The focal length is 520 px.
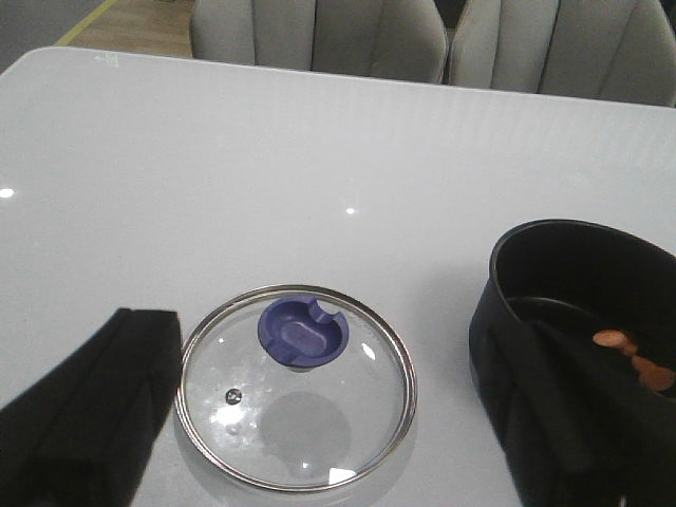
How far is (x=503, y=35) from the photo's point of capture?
107.9cm

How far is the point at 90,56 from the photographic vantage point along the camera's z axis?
2.548 ft

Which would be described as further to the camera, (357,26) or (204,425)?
(357,26)

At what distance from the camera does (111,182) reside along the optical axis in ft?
1.789

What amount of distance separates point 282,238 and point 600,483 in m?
0.450

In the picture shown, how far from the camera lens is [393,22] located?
102.7cm

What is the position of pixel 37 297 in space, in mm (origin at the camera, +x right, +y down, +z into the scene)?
(-240, 54, 417)

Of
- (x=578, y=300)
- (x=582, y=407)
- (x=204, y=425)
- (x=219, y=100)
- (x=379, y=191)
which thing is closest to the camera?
(x=582, y=407)

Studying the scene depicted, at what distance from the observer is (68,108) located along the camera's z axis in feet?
2.136

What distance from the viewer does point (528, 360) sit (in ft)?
0.299

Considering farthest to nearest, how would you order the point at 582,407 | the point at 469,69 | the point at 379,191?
the point at 469,69
the point at 379,191
the point at 582,407

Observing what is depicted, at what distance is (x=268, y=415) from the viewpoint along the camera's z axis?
1.178ft

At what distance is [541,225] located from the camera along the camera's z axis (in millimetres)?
428

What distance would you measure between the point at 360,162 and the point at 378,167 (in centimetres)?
2.3

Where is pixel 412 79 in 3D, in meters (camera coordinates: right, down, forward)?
(0.148, -0.302, 1.043)

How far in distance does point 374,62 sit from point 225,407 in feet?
2.852

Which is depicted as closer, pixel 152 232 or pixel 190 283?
pixel 190 283

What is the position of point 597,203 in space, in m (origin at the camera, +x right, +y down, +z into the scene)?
(0.312, -0.032, 0.631)

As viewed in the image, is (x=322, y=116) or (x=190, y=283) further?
(x=322, y=116)

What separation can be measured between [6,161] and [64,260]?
0.183 m

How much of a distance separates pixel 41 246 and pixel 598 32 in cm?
110.1

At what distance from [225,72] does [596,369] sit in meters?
0.784

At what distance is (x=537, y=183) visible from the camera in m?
0.648
